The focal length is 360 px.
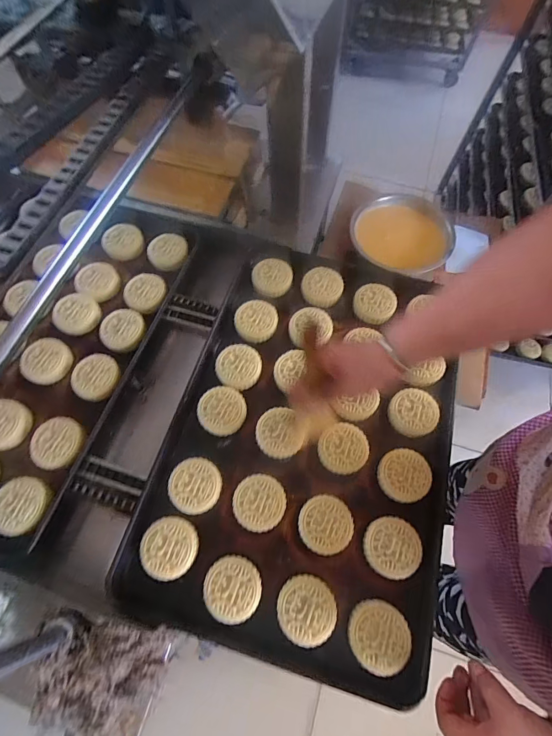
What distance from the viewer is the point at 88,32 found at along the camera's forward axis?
550 mm

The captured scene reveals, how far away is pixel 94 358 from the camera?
579 millimetres

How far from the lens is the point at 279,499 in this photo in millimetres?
489

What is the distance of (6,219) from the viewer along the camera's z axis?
29.50 inches

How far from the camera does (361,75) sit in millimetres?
2196

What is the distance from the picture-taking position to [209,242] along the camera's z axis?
70.4cm

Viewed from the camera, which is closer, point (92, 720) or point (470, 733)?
point (470, 733)

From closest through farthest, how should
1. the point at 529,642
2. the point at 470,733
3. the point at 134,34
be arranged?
the point at 470,733 < the point at 529,642 < the point at 134,34

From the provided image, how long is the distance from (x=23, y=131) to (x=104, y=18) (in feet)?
1.005

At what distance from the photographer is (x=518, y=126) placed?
1105 mm

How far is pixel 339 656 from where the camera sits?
42.4 centimetres

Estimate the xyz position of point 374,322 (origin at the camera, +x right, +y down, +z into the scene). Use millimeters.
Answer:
(170, -80, 619)

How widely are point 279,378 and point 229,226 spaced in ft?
1.068

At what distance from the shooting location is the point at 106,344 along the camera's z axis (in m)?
0.597

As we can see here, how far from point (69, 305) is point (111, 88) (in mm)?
379

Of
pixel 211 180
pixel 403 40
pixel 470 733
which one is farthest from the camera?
pixel 403 40

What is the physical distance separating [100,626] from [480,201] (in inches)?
62.85

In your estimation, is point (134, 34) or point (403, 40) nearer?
point (134, 34)

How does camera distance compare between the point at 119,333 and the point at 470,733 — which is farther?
the point at 119,333

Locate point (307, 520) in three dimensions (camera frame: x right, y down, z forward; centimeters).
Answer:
(4.2, 20.4, 47.8)

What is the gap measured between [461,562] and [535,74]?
1.395m

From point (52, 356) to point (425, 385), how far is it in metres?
0.599

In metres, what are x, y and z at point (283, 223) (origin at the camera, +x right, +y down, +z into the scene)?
(0.017, -0.309, 0.763)
